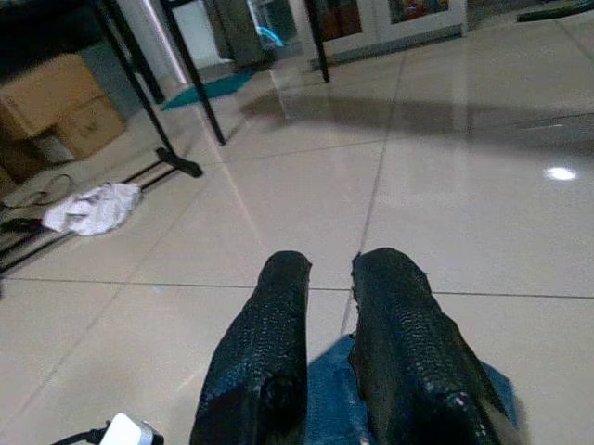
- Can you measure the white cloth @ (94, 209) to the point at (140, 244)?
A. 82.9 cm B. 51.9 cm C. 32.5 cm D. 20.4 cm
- C. 32.5 cm
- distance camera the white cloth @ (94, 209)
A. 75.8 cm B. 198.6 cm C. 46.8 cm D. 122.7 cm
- D. 122.7 cm
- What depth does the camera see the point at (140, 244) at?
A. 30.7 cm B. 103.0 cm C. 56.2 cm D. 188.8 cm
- B. 103.0 cm
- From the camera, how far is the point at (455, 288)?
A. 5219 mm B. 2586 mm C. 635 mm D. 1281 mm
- C. 635 mm
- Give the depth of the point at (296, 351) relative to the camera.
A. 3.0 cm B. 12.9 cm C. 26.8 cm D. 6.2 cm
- D. 6.2 cm
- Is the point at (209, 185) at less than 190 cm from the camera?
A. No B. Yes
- B. Yes
